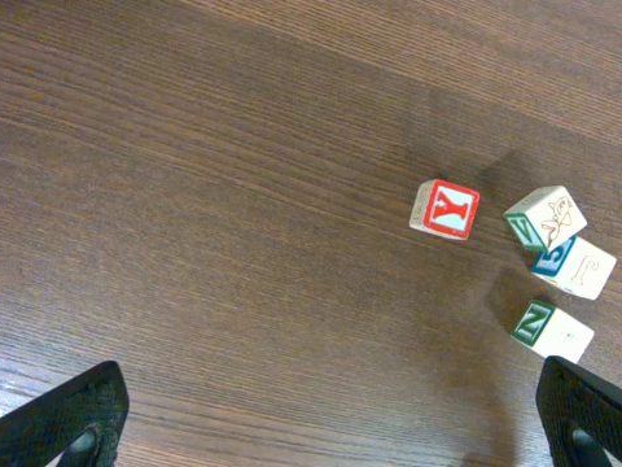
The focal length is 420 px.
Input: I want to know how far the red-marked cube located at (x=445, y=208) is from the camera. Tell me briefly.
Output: About 25.2 centimetres from the camera.
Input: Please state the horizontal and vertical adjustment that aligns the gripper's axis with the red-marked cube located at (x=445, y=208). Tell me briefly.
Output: Move the gripper 6.6 centimetres right and 2.5 centimetres down.
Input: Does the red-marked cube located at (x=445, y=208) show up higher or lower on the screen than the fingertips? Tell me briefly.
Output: In the image, the red-marked cube located at (x=445, y=208) appears higher than the fingertips.
